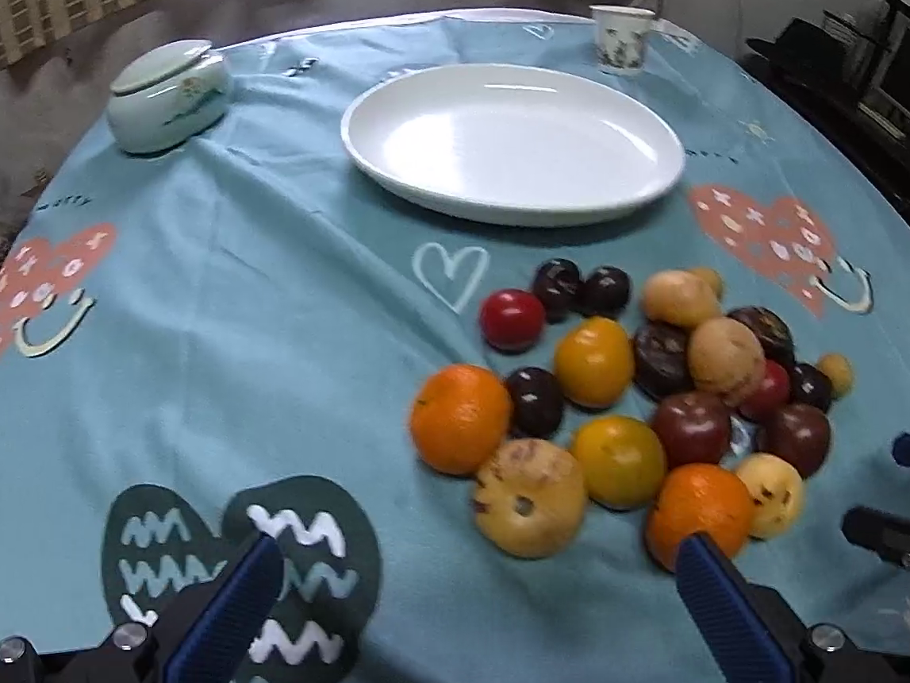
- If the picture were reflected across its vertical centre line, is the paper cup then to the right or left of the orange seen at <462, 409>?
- Left.
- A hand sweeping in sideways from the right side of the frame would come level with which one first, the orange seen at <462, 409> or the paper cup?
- The paper cup.
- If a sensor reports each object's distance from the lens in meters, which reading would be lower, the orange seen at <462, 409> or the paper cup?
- The orange.
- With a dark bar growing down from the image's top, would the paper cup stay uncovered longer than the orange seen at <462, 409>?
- No.
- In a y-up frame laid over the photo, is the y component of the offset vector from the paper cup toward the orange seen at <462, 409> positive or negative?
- Negative.
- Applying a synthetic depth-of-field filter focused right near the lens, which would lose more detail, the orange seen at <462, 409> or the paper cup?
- The paper cup.
